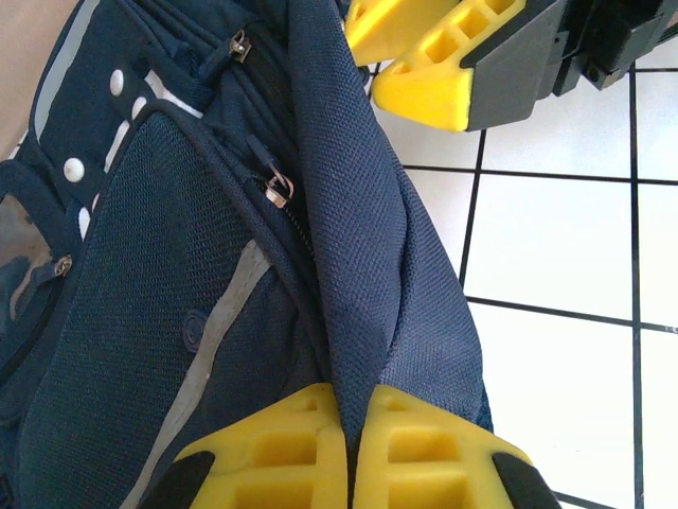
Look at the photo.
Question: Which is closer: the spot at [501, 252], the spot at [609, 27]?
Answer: The spot at [609, 27]

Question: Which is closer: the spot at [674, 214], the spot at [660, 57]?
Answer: The spot at [674, 214]

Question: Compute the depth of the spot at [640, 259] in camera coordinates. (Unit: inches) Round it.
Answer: Approximately 10 inches

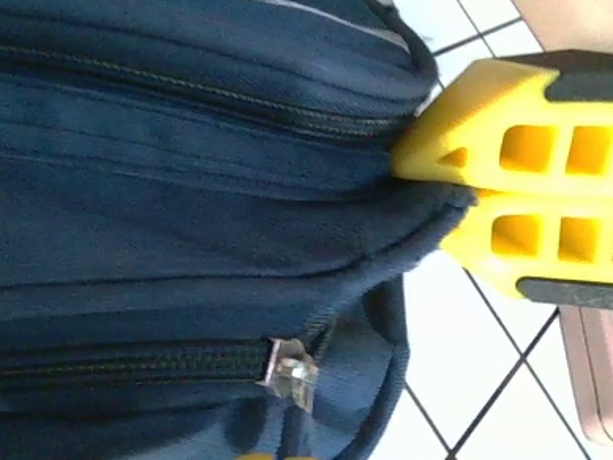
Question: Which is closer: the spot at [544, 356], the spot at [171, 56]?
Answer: The spot at [171, 56]

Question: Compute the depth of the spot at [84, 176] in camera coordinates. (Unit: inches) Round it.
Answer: Approximately 5 inches

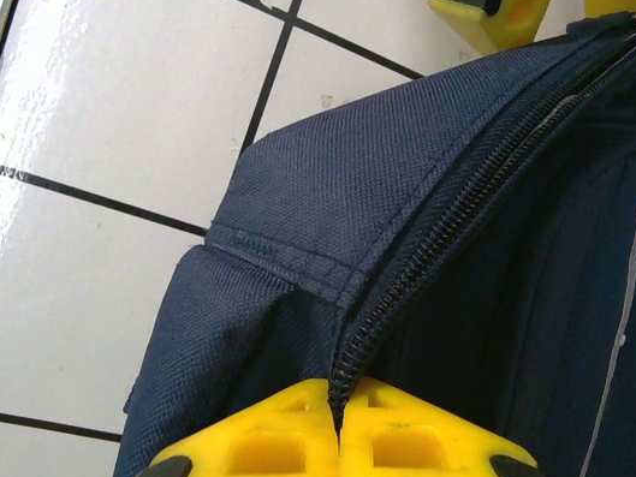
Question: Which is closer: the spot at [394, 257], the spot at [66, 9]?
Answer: The spot at [394, 257]

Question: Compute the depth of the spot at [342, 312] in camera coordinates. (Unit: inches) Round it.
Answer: Approximately 3 inches

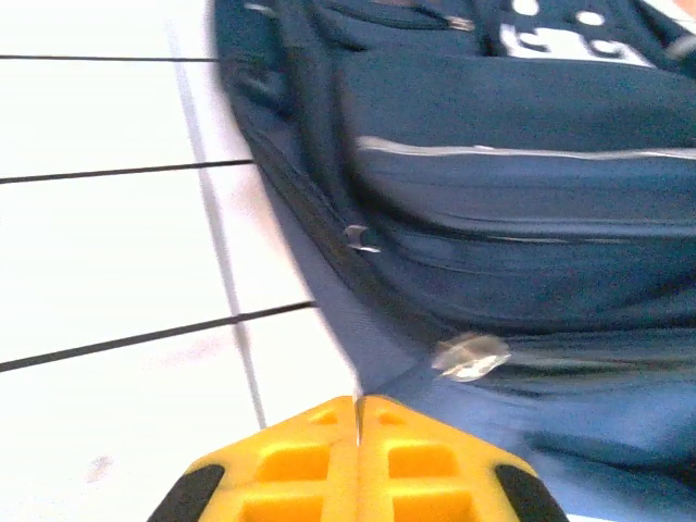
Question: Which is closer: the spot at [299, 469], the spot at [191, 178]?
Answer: The spot at [299, 469]

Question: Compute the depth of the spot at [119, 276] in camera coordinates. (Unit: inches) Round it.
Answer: Approximately 8 inches

